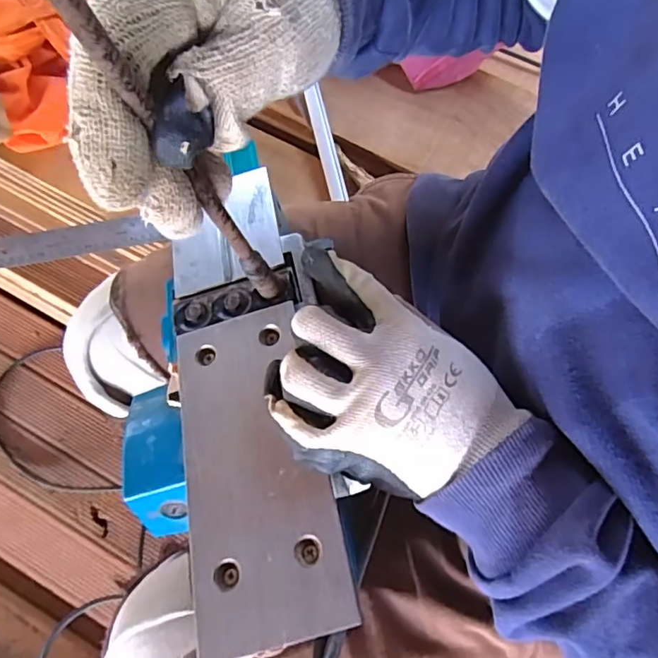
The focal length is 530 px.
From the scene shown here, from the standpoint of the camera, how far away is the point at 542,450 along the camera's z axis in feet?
0.898

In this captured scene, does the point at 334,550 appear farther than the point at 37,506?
No

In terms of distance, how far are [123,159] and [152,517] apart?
0.218 meters

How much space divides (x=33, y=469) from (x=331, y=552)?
67.8 cm

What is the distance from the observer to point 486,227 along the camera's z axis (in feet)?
1.089

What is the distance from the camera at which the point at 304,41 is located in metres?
0.196

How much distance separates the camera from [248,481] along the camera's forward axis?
28.5 cm

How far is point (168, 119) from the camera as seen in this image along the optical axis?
0.595 ft

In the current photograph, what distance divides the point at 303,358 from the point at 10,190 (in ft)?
1.948

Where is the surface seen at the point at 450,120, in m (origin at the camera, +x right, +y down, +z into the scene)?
(0.153, -0.264, 0.635)

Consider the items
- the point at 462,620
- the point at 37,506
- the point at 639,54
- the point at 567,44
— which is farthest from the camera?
the point at 37,506

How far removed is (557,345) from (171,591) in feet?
0.947

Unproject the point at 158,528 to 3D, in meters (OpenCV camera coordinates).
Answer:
(-0.097, 0.110, 0.326)

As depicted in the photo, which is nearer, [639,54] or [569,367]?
[639,54]

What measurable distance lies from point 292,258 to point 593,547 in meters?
0.220

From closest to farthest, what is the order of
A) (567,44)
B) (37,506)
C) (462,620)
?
(567,44)
(462,620)
(37,506)

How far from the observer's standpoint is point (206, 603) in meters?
0.266

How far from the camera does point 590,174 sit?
0.245 m

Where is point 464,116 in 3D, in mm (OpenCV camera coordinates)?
(171, -269, 637)

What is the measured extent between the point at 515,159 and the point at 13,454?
790 mm

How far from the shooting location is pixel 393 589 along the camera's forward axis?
34.6cm

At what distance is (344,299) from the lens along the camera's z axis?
0.295m

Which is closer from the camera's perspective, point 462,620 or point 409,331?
point 409,331
